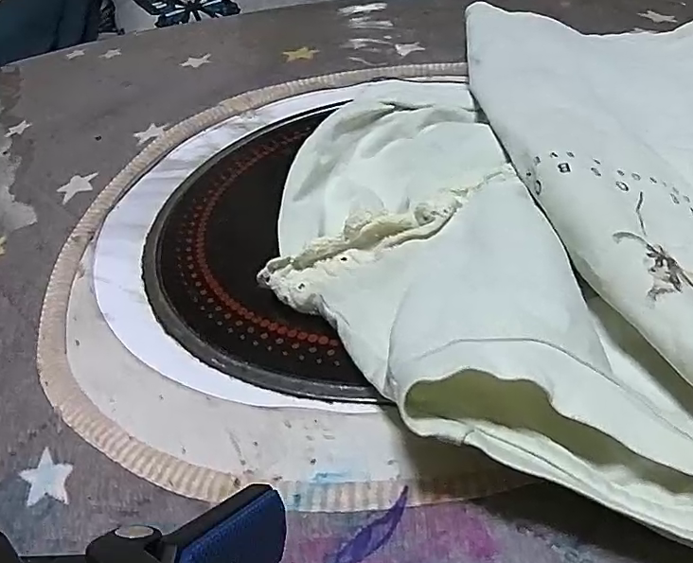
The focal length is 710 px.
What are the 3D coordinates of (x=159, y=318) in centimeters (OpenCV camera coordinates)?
(-7.5, 1.4, 27.2)

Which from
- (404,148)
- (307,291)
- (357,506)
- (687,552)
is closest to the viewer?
(687,552)

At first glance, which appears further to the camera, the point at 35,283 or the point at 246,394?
the point at 35,283

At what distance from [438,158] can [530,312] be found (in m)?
0.145

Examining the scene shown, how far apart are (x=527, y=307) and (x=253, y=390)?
94 mm

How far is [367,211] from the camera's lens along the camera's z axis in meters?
0.301

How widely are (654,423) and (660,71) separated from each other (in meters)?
0.295

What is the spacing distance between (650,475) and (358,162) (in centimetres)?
21.5

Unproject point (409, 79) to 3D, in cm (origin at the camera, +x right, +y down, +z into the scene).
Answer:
(3.5, -12.4, 42.2)

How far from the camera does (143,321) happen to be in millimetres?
272

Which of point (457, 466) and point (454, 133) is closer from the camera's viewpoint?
point (457, 466)

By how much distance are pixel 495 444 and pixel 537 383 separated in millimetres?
20

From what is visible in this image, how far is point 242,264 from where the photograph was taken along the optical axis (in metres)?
0.293

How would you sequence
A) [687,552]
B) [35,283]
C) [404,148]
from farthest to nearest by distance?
[404,148]
[35,283]
[687,552]

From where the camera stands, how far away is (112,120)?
1.435 ft

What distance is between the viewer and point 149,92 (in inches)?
18.29

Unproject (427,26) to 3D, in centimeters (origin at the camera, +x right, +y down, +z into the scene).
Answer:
(5.4, -19.2, 50.3)

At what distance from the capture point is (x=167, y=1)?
4.831 ft

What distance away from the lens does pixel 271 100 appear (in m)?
0.423

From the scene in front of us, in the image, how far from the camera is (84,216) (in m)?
0.341

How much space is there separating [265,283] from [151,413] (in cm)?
7.0

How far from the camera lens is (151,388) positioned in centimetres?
23.9

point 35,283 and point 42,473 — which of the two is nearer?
point 42,473
